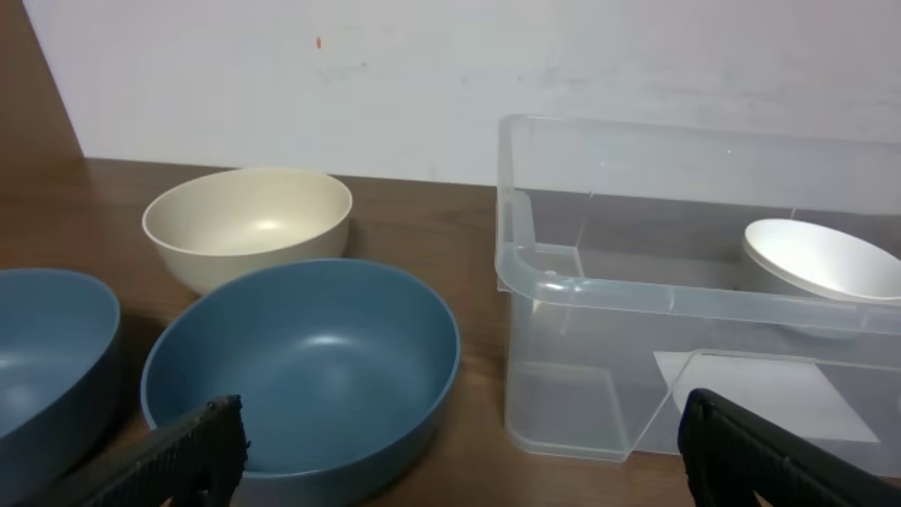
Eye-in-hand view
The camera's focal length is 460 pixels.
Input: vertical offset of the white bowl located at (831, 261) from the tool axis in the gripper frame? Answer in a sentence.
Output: In the gripper's frame, the vertical correction needed to align with the white bowl located at (831, 261) is 9.6cm down.
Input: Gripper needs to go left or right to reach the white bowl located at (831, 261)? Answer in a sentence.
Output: In the photo, the white bowl located at (831, 261) is found to the right of the gripper.
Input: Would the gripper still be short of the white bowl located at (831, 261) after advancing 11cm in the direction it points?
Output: yes
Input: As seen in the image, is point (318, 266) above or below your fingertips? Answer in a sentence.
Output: Point (318, 266) appears above the fingertips in the image.
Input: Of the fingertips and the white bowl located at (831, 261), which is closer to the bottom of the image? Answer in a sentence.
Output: The fingertips are nearer the bottom of the image than the white bowl located at (831, 261).
